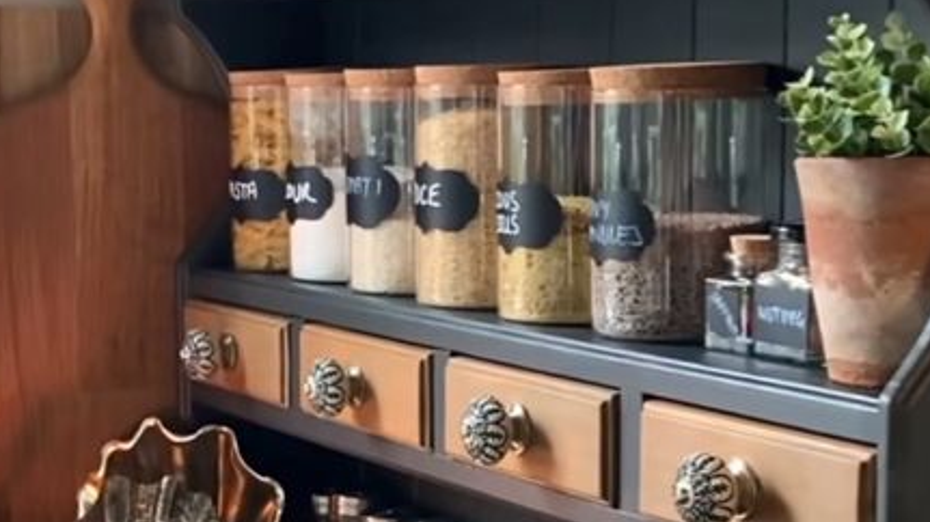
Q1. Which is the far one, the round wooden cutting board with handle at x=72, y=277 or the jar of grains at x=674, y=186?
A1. round wooden cutting board with handle

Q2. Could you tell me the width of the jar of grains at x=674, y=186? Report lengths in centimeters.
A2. 9

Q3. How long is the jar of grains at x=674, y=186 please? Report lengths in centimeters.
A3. 14

